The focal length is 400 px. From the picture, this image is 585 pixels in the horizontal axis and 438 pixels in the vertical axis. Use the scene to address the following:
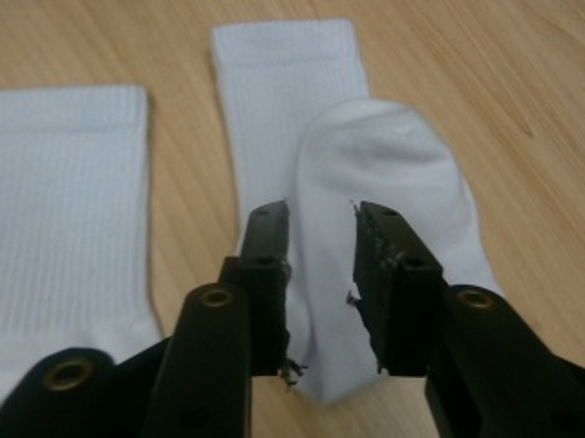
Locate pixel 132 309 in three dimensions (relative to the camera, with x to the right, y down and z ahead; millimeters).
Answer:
(-60, 34, 148)

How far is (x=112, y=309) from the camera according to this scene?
14.7cm

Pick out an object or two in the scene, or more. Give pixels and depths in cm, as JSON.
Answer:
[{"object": "folded sock", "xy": [372, 183], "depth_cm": 16.1}, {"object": "flat sock", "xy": [46, 238], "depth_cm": 15.0}]

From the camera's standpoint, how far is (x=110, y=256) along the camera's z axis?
152 mm

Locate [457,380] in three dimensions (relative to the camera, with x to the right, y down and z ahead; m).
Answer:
(0.026, 0.025, 0.062)

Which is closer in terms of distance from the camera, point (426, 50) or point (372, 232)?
point (372, 232)

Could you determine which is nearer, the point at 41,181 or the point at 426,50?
the point at 41,181

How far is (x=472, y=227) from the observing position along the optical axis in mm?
171

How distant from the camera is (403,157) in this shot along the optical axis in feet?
0.535

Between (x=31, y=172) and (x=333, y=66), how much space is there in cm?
13.9

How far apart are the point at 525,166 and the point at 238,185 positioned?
0.456ft

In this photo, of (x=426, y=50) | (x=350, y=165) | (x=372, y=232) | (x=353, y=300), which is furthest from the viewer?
(x=426, y=50)

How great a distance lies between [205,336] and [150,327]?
0.317 feet

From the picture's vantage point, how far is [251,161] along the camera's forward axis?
0.172m

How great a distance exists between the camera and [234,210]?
0.167m

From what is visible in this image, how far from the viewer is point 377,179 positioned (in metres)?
0.161

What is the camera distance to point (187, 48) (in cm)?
18.5

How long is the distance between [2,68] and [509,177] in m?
0.235
